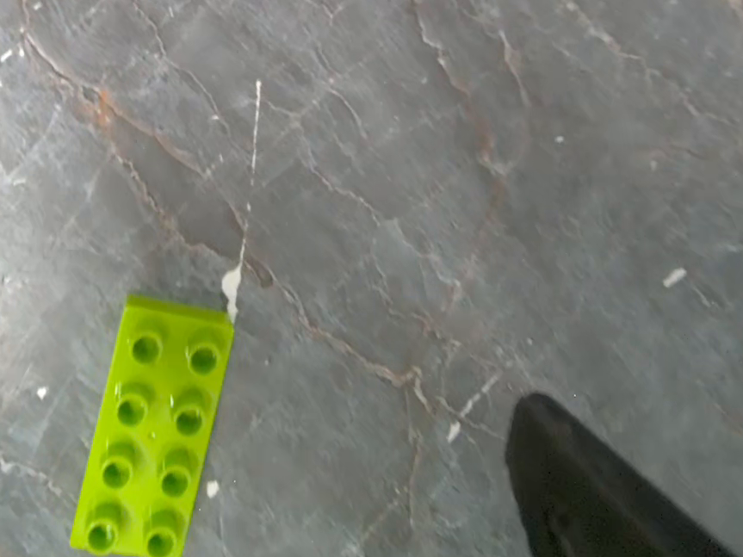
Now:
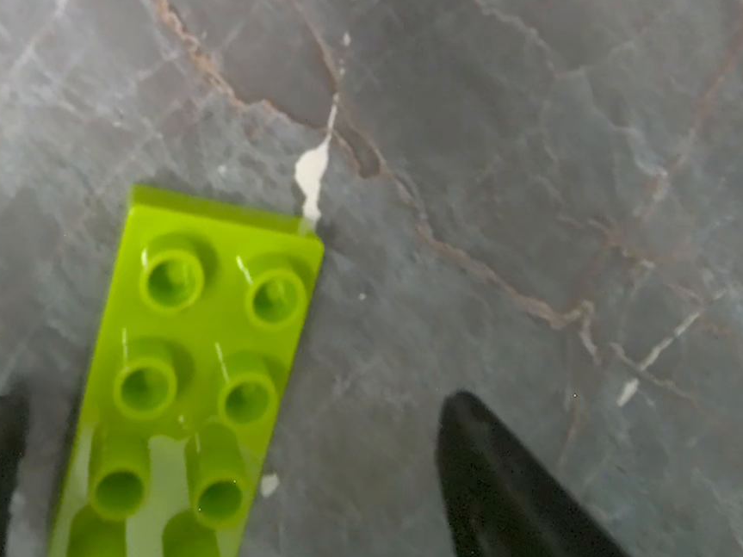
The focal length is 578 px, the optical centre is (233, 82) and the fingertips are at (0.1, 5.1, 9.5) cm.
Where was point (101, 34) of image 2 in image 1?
[110, 209]
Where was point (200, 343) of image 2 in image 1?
[161, 386]
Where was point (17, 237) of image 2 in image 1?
[62, 324]
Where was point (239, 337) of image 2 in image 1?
[183, 383]
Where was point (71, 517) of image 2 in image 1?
[87, 494]
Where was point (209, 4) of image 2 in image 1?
[170, 191]
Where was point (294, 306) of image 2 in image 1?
[214, 364]
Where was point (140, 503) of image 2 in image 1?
[126, 483]
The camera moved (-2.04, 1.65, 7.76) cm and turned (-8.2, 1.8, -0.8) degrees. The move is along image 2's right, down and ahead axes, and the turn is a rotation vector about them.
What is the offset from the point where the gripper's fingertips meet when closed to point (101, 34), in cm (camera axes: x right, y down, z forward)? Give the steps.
Same point in image 1: (110, 209)
Lens distortion: small, but non-square pixels can throw off triangulation
Depth ≈ 8.9 cm
Right of the camera = (x - centre x) × depth / focal length = (101 - 233) × 8.9 / 578 = -2.0 cm
Down from the camera = (y - centre y) × depth / focal length = (34 - 82) × 8.9 / 578 = -0.7 cm
From the fingertips = (right, down, depth) - fingertips = (-2.0, -0.7, 8.9) - (0.1, 5.1, 9.5) = (-2.1, -5.8, -0.6) cm
Would closing now pinch that exact spot? no
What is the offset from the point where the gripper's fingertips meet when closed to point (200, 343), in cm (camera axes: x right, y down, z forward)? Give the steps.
Same point in image 1: (161, 386)
Lens distortion: small, but non-square pixels can throw off triangulation
Depth ≈ 9.0 cm
Right of the camera ≈ -0.5 cm
Down from the camera ≈ 3.8 cm
From the fingertips = (right, down, depth) - fingertips = (-0.5, 3.8, 9.0) - (0.1, 5.1, 9.5) = (-0.6, -1.3, -0.5) cm
Would closing now pinch that exact spot? maybe
